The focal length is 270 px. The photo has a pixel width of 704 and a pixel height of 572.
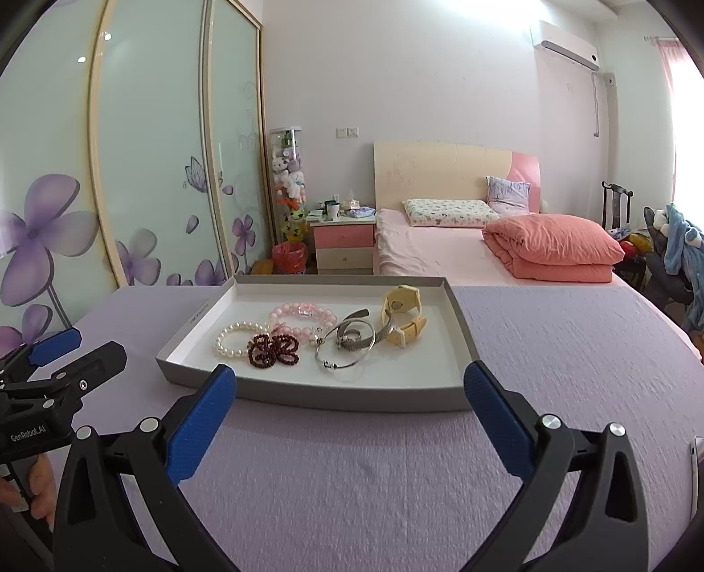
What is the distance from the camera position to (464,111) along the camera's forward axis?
69.80 inches

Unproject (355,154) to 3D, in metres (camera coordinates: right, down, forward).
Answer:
(0.031, -1.042, 2.012)

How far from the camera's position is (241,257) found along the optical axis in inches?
67.31

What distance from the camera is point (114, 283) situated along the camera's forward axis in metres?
0.658

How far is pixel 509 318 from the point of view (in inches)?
13.10

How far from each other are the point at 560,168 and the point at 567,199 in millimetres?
324

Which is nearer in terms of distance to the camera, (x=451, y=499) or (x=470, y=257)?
(x=451, y=499)

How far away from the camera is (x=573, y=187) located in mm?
1924

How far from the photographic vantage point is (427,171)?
6.464 ft

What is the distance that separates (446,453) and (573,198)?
9.711 ft

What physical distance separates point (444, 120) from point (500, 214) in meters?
0.878

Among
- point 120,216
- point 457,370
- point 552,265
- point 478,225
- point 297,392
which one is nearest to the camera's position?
point 297,392

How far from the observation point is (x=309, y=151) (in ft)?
6.602

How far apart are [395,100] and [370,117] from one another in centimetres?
25.7

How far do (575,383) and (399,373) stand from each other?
0.204m

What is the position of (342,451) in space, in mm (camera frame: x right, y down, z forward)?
(-7, 130, 188)

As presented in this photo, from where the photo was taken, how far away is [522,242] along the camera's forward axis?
101.4 centimetres

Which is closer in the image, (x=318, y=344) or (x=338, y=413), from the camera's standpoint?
(x=338, y=413)

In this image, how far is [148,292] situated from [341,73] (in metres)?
2.135

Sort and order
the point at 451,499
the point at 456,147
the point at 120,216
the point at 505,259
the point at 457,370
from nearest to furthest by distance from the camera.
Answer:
the point at 451,499 → the point at 457,370 → the point at 120,216 → the point at 505,259 → the point at 456,147

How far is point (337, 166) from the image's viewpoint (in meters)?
2.060

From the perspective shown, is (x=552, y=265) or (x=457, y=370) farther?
(x=552, y=265)

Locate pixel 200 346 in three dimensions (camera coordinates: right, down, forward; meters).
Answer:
(-0.190, 0.076, 0.303)
